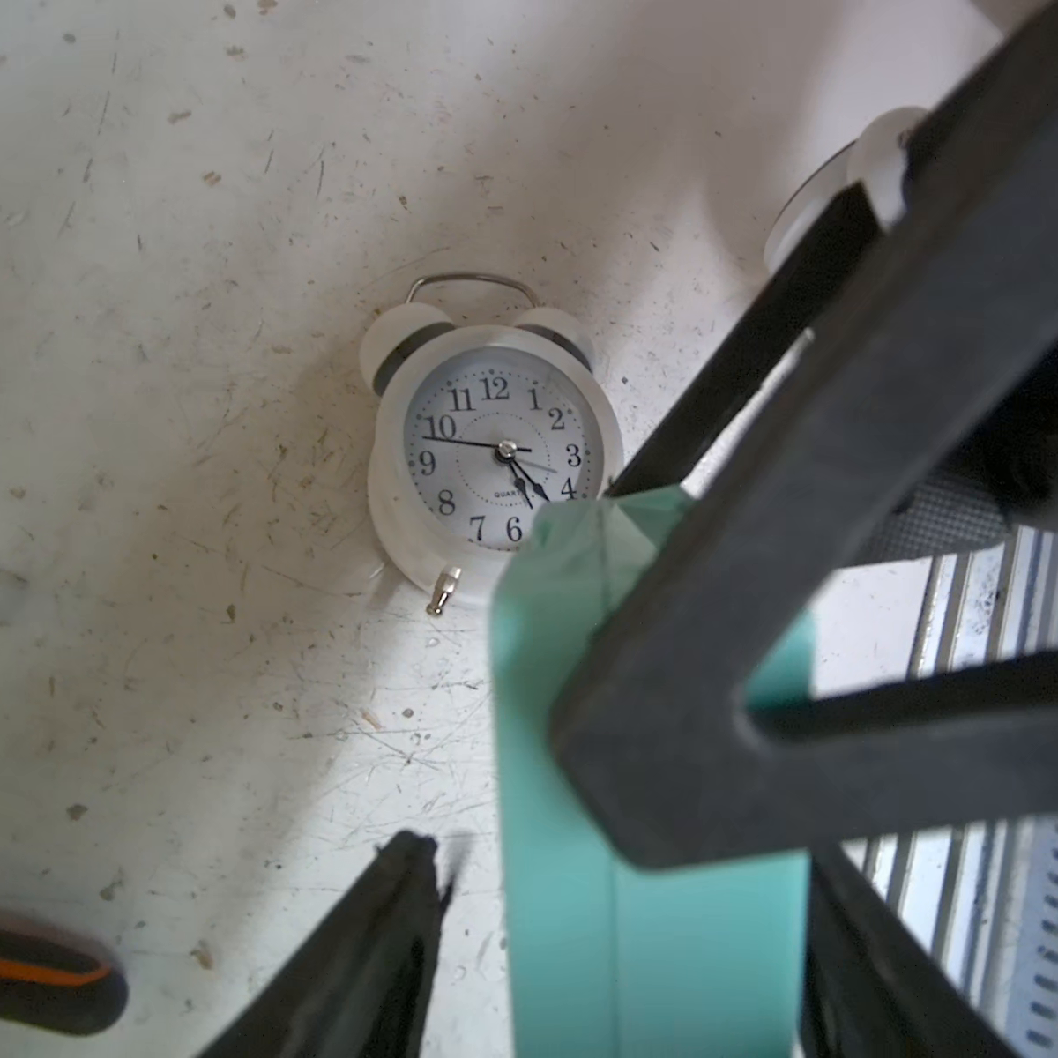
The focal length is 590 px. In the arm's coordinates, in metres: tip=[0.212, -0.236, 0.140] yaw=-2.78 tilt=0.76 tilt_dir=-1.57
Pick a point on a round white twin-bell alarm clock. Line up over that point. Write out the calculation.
Round white twin-bell alarm clock: pixel (496, 424)
Spot straight below the gripper: (500, 758)
Gap right in the image ≈ -0.011 m
Gap up in the image ≈ 0.104 m
Image right, in the arm's axes = (cos(yaw), sin(yaw)) = (cos(-2.78), sin(-2.78)) = (-0.935, -0.354)
Image up, in the arm's axes = (-sin(yaw), cos(yaw)) = (0.354, -0.935)
Move = gap right * image right + gap up * image up = -0.011 * (-0.935, -0.354) + 0.104 * (0.354, -0.935) = (0.047, -0.093) m
Target = tip + move = (0.212, -0.236) + (0.047, -0.093) = (0.259, -0.329) m
Length of the move = sqrt(0.047^2 + (-0.093)^2) = 0.104 m
Lined up already (within 0.02 m)? 0.104 >= 0.02, so no
